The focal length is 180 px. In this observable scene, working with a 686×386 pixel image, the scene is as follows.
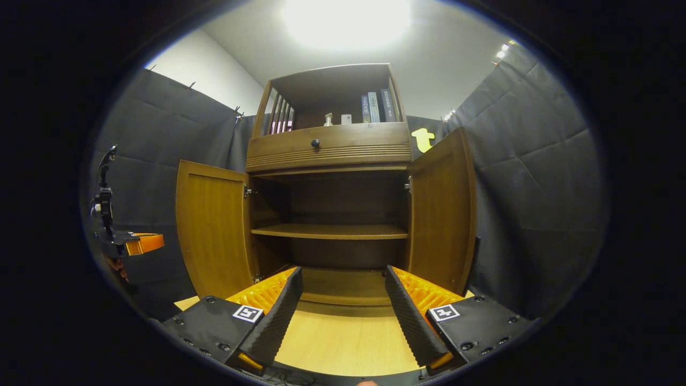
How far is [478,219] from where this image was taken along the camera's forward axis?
84.7 cm

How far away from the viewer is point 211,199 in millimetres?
393

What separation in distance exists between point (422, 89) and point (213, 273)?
2142mm

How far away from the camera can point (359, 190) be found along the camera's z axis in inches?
32.73

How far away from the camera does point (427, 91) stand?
1305 millimetres

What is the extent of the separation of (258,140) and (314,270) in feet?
2.430

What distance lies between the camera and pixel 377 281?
0.673m

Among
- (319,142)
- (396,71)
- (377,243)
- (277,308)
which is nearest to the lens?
(277,308)

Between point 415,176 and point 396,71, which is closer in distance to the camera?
point 415,176

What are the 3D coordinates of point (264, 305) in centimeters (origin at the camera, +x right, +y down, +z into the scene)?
(-4.9, 7.5, 7.7)

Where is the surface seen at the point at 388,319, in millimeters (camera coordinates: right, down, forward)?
(166, 517, 472)

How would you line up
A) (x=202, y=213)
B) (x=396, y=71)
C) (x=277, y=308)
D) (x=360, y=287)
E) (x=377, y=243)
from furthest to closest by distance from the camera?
(x=396, y=71) > (x=377, y=243) > (x=360, y=287) > (x=202, y=213) > (x=277, y=308)

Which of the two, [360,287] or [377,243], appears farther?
[377,243]

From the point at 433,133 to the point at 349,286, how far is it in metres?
1.471

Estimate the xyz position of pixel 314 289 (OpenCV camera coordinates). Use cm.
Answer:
(-12.0, 42.1, 59.7)

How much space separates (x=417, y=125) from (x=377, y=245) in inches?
47.90

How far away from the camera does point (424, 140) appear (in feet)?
4.247

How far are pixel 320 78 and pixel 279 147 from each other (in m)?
0.475

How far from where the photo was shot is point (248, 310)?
0.062 m

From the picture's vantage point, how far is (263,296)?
8.8 cm

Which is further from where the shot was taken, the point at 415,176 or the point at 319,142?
the point at 319,142

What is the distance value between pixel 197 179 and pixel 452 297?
55.1cm

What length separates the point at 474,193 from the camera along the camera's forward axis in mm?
180
